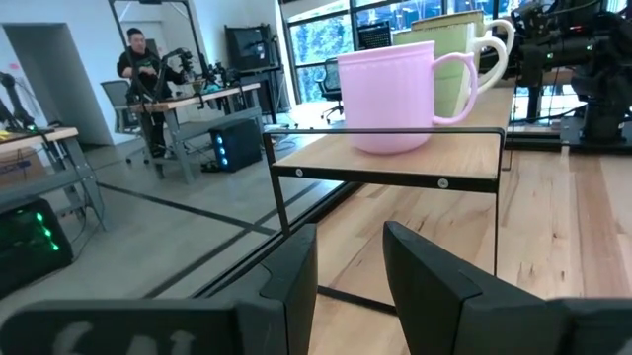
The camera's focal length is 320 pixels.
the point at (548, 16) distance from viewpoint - 51 cm
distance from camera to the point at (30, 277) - 212 cm
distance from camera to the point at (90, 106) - 555 cm
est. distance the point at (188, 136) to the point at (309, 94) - 272 cm
